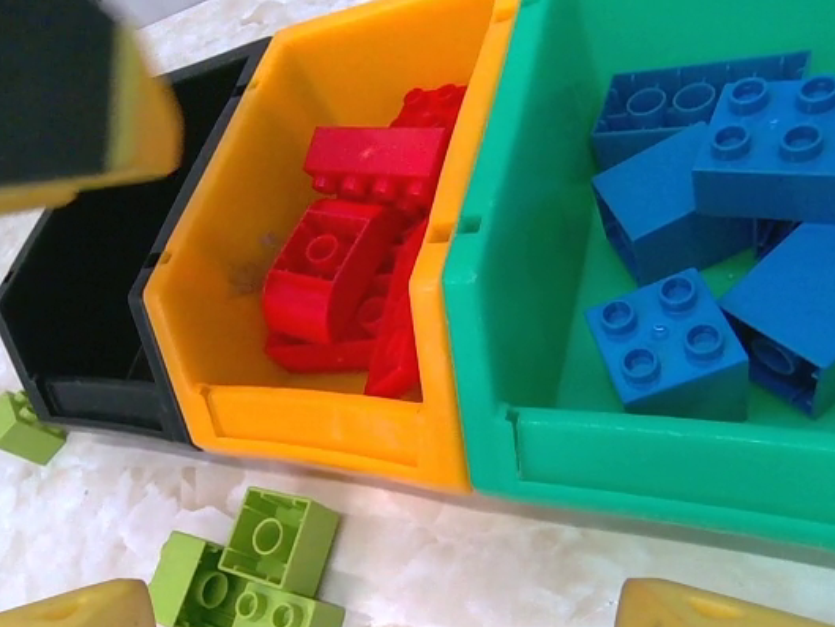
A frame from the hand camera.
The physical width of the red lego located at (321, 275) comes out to 4 cm.
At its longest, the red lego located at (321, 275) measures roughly 6 cm.
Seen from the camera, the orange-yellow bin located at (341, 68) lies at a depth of 27 cm.
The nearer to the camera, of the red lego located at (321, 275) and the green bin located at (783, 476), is the green bin.
